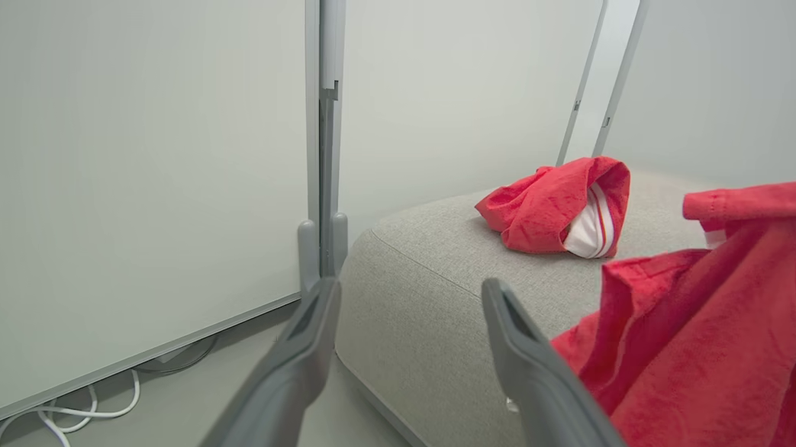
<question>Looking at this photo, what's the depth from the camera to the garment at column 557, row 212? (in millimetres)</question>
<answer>396 mm</answer>
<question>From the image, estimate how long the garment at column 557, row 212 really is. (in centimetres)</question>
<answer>15.9 cm</answer>
